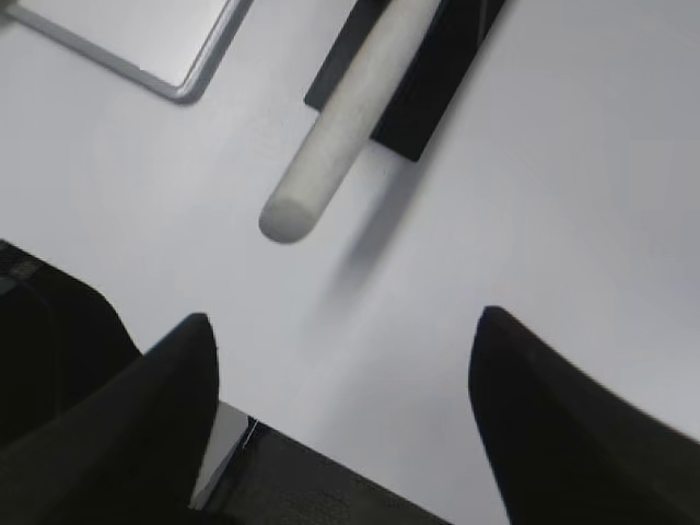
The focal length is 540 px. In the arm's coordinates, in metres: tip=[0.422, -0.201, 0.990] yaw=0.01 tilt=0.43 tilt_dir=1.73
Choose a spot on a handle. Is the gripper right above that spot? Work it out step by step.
Handle: pixel (351, 115)
Spot straight below the gripper: (363, 285)
Gap right in the image ≈ -0.001 m
Gap up in the image ≈ 0.068 m
Image right, in the arm's axes = (cos(yaw), sin(yaw)) = (cos(0.01), sin(0.01)) = (1.000, 0.010)
Image up, in the arm's axes = (-sin(yaw), cos(yaw)) = (-0.010, 1.000)
Move = gap right × image right + gap up × image up = -0.001 × (1.000, 0.010) + 0.068 × (-0.010, 1.000) = (-0.002, 0.068) m
Target = tip + move = (0.422, -0.201) + (-0.002, 0.068) = (0.420, -0.133) m
Distance to move = √((-0.002)² + 0.068²) = 0.068 m
Lined up (within 0.02 m)? 0.068 ≥ 0.02, so no
